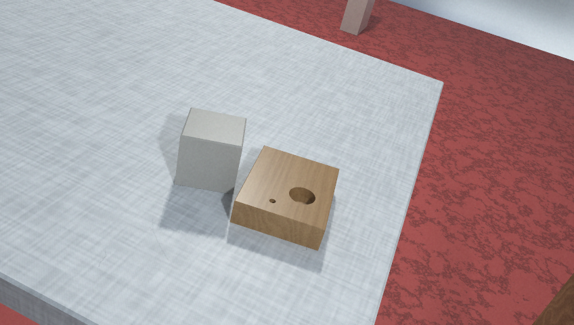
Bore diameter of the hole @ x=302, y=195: 0.9 inches
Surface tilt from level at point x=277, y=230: 90 degrees
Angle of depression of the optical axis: 33 degrees
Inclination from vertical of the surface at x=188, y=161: 0 degrees
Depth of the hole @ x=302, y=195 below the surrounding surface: 0.3 inches
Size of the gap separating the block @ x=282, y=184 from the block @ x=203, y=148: 0.3 inches
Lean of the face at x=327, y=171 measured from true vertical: 90 degrees
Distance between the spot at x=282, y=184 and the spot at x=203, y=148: 2.8 inches
